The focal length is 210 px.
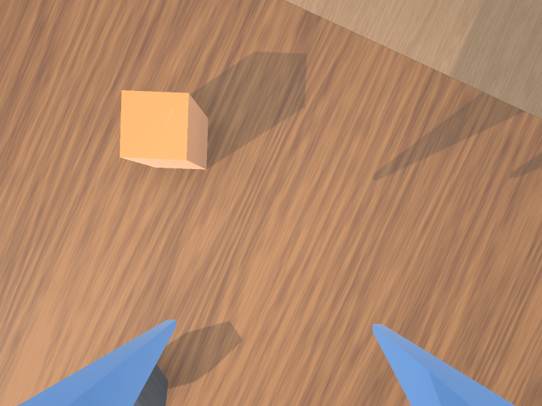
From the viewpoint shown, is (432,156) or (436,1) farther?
(436,1)

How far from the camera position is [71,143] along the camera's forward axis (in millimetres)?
166

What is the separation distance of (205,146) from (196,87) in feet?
0.159

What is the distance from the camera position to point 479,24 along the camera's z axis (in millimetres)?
1108

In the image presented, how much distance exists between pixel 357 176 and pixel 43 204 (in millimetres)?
248

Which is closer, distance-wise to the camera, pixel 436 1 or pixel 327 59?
pixel 327 59

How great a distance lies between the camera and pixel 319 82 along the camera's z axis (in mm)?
166

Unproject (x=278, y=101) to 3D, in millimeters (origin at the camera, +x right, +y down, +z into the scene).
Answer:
(6, -80, 166)

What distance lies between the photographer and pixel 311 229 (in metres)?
0.168

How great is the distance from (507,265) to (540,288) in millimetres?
32

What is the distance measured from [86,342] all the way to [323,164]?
0.234 m

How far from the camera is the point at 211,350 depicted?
0.553 feet

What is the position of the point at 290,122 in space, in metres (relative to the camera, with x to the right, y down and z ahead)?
(0.016, -0.063, 0.166)

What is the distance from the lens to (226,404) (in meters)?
0.169

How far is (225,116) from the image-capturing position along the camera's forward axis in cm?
16.6

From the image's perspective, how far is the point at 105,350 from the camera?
0.552ft

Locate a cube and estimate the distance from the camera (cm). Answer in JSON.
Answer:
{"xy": [163, 130], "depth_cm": 12.6}
